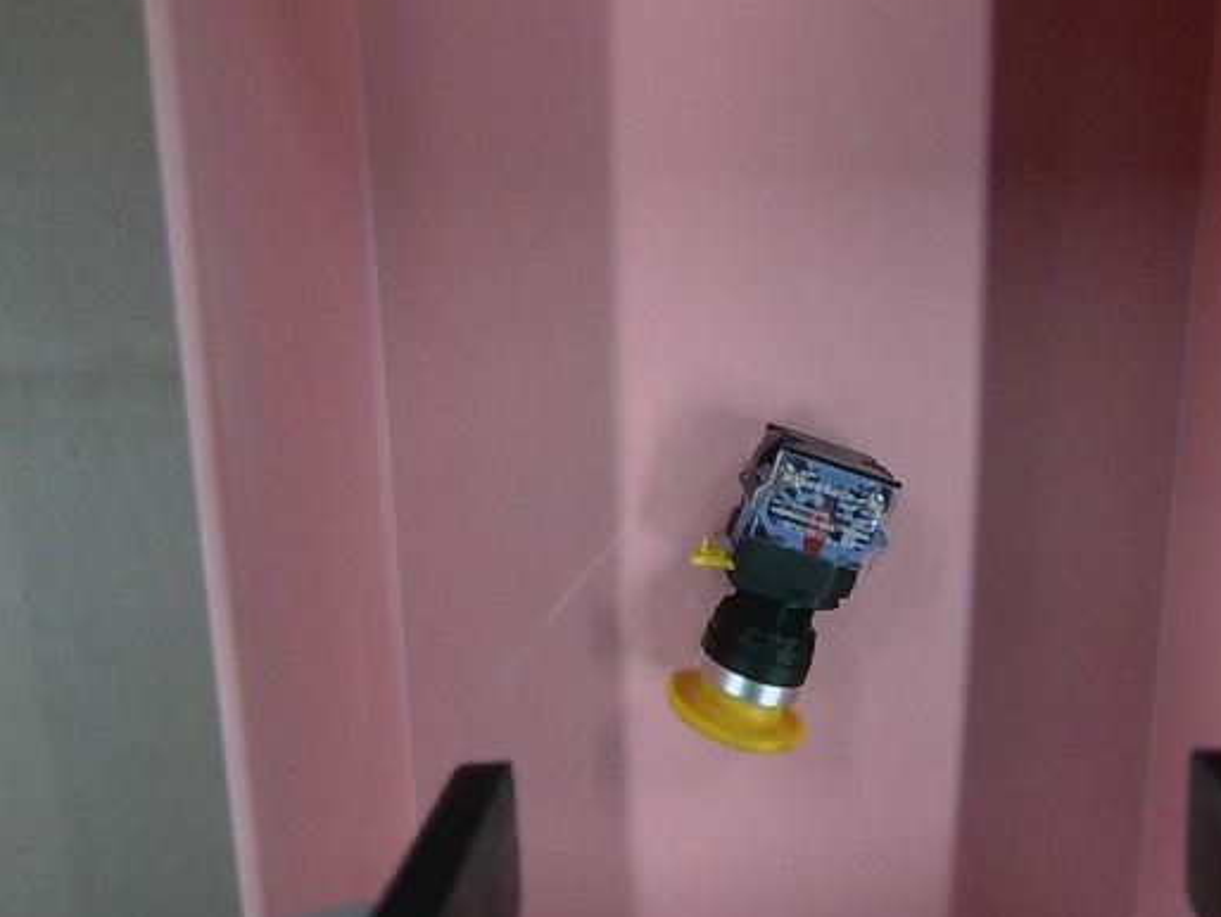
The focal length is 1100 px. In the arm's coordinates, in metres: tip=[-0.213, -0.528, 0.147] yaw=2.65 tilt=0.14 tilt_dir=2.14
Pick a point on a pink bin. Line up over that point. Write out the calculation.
Pink bin: pixel (286, 407)
Going straight down, the gripper lands at: (755, 542)
Error right in the picture ≈ -0.097 m
Error up in the picture ≈ 0.045 m
Picture right, in the arm's axes = (cos(yaw), sin(yaw)) = (cos(2.65), sin(2.65)) = (-0.882, 0.472)
Picture up, in the arm's axes = (-sin(yaw), cos(yaw)) = (-0.472, -0.882)
Move = error right × picture right + error up × picture up = -0.097 × (-0.882, 0.472) + 0.045 × (-0.472, -0.882) = (0.064, -0.085) m
Target = tip + move = (-0.213, -0.528) + (0.064, -0.085) = (-0.149, -0.613) m
Length of the move = √(0.064² + (-0.085)²) = 0.106 m
Lined up already (within 0.02 m)? 0.106 ≥ 0.02, so no
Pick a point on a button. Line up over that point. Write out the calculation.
Button: pixel (787, 580)
Going straight down, the gripper lands at: (755, 542)
Error right in the picture ≈ 0.008 m
Error up in the picture ≈ -0.011 m
Picture right, in the arm's axes = (cos(yaw), sin(yaw)) = (cos(2.65), sin(2.65)) = (-0.882, 0.472)
Picture up, in the arm's axes = (-sin(yaw), cos(yaw)) = (-0.472, -0.882)
Move = error right × picture right + error up × picture up = 0.008 × (-0.882, 0.472) + (-0.011) × (-0.472, -0.882) = (-0.002, 0.013) m
Target = tip + move = (-0.213, -0.528) + (-0.002, 0.013) = (-0.215, -0.515) m
Length of the move = √((-0.002)² + 0.013²) = 0.013 m
Lined up already (within 0.02 m)? 0.013 < 0.02, so yes
